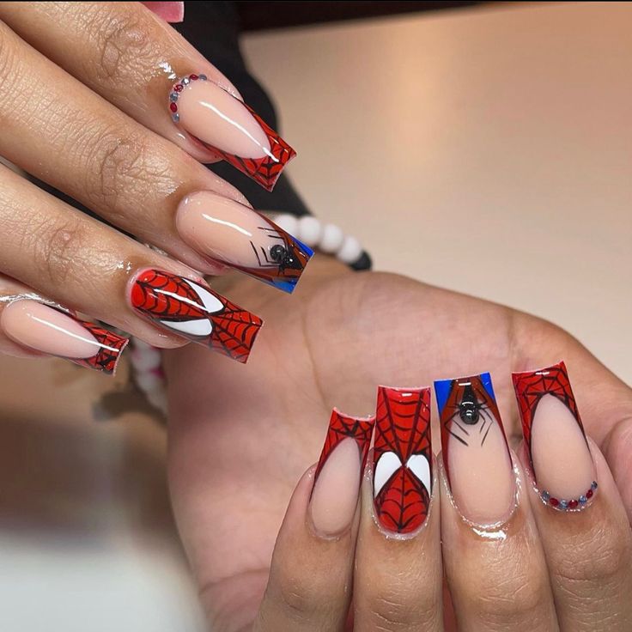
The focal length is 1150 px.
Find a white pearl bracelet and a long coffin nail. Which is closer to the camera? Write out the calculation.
White pearl bracelet: pixel (325, 239), depth ≈ 29.7 cm
Long coffin nail: pixel (555, 438), depth ≈ 20.0 cm
Depths: 20.0 < 29.7
Closer to the camera: long coffin nail
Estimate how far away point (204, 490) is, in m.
0.241
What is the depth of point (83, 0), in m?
0.207
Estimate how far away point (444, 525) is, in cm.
20.3
